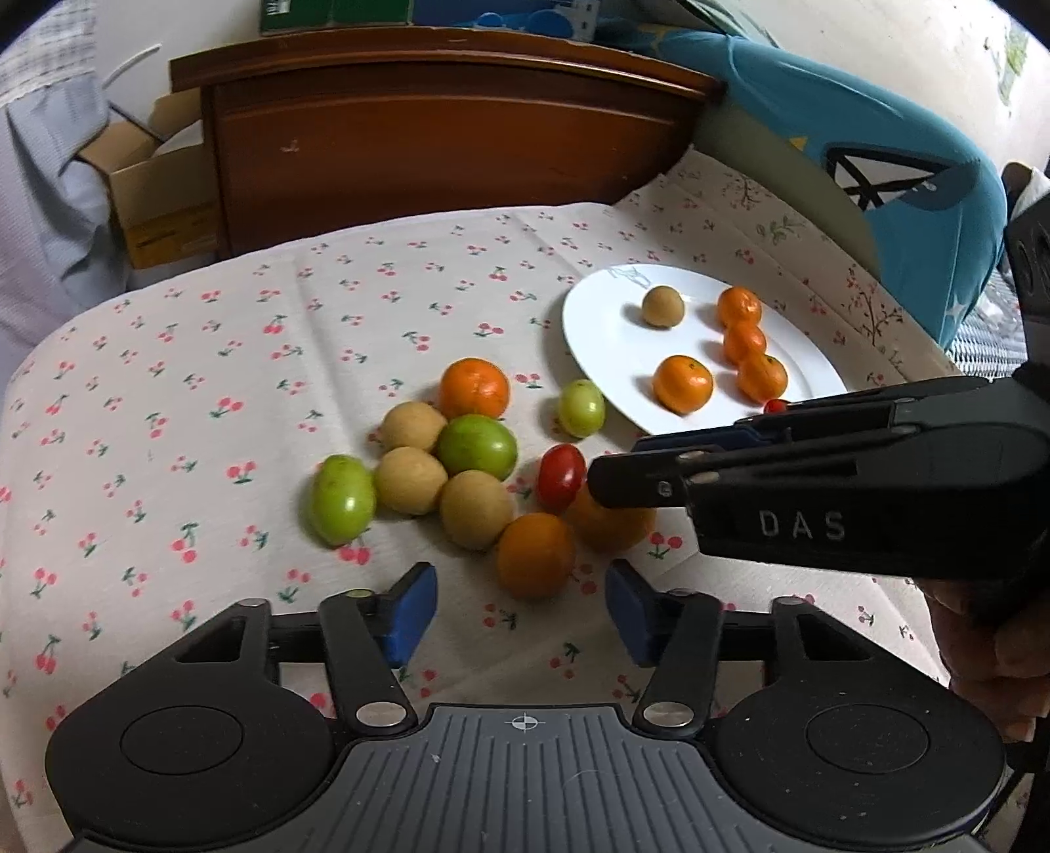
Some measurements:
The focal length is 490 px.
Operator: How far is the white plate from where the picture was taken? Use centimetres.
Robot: 28.3
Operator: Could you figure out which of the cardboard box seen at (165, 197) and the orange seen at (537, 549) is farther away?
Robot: cardboard box
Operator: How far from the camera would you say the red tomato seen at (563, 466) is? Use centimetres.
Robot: 20.7
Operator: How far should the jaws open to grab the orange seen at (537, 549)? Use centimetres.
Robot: 2.8
